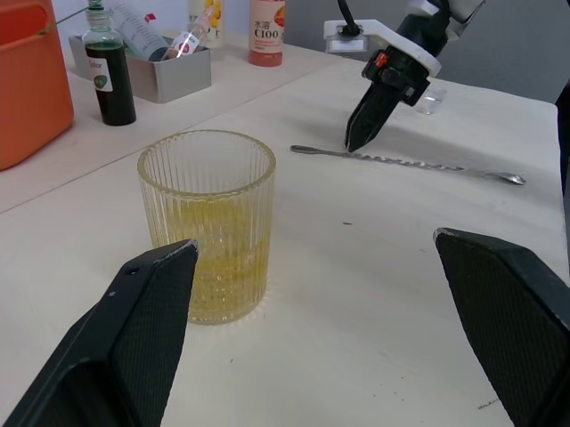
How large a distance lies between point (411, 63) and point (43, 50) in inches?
13.47

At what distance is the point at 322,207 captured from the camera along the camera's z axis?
304 mm

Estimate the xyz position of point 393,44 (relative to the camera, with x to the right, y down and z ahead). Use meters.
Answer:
(0.100, -0.154, 0.319)

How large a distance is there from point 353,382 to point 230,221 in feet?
0.35

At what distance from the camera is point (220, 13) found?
57.7 cm

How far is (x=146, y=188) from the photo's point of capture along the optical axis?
158 mm

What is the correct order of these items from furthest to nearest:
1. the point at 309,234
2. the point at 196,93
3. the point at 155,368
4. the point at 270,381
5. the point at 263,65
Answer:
the point at 263,65
the point at 196,93
the point at 309,234
the point at 270,381
the point at 155,368

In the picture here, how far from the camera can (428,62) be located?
0.32 m

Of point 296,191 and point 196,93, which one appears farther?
point 196,93

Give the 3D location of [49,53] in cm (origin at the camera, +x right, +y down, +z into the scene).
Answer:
(-22.2, -15.0, 32.5)

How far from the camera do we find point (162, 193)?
152 millimetres

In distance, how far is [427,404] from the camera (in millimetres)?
176

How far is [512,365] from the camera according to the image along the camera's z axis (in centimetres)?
6.9

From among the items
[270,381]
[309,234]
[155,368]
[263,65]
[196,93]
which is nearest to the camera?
[155,368]

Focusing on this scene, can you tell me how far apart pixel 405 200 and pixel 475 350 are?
24.9 cm

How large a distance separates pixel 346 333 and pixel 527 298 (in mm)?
154

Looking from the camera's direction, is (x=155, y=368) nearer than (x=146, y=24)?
Yes

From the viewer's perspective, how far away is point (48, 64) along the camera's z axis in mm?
327

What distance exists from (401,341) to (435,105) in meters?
0.40

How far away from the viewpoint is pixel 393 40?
31.8 cm

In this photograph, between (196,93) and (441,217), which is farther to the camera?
(196,93)

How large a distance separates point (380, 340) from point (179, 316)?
0.15 meters

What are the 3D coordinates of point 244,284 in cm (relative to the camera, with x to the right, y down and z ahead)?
(-2.3, 4.1, 19.8)
